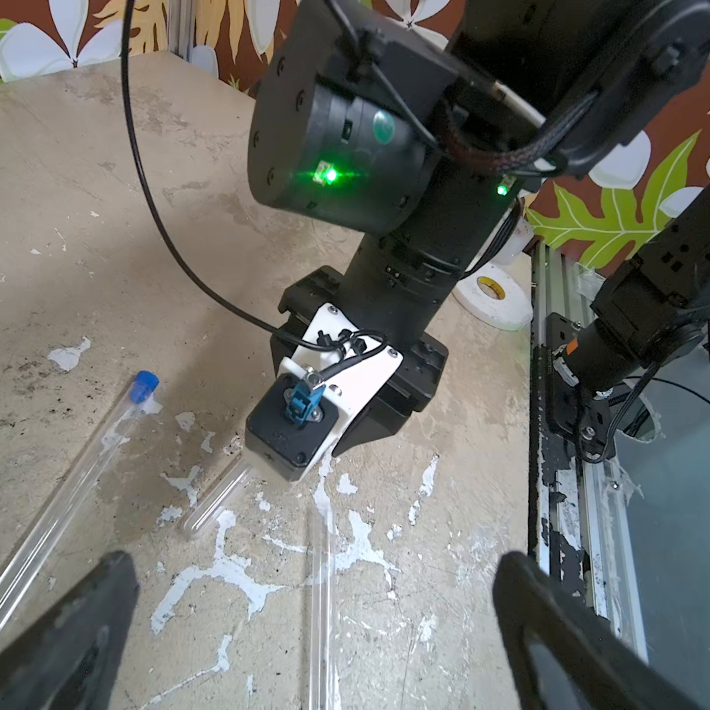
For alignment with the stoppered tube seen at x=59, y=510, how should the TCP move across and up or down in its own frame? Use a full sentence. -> It's 15.1 cm left and 9.6 cm down in the gripper's frame.
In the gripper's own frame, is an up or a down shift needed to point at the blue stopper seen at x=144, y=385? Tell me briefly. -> Go down.
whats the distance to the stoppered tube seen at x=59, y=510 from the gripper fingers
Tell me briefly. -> The gap is 20.8 cm.
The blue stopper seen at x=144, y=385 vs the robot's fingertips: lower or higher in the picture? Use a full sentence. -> In the picture, the blue stopper seen at x=144, y=385 appears higher than the robot's fingertips.
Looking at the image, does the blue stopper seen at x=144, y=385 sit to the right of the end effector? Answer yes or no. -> No
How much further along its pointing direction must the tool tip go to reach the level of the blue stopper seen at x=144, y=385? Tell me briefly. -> Close to 18.0 cm.
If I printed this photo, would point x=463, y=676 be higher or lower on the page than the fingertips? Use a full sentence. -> In the photo, point x=463, y=676 appears lower than the fingertips.
